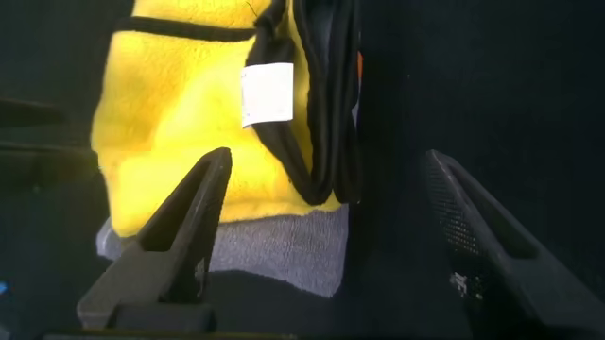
- Can you estimate how far the spot at (509, 315) is from the spot at (497, 119)? (in inches) Number only.
= 7.7
- How far would I have to move to get from the spot at (451, 196) to the spot at (415, 101) in a straight line? (in inches) Number only.
= 6.1
- Measure the straight-line distance from the spot at (126, 309) to the spot at (539, 305). (in inches) Number only.
= 3.5
- Am I right that the spot at (451, 196) is closer to the camera than the spot at (159, 142), or not?
= Yep
- i need the depth for the spot at (509, 315)
(in inches) Number only.
= 2.9
- Hey, which is nearer the camera, the spot at (539, 305) or the spot at (415, 101)?
= spot at (539, 305)
- the depth at the spot at (497, 119)? (in inches) Number only.
= 8.9
- If I'm looking through this camera, how far away is the spot at (126, 309)? (in inches) Number only.
= 2.6
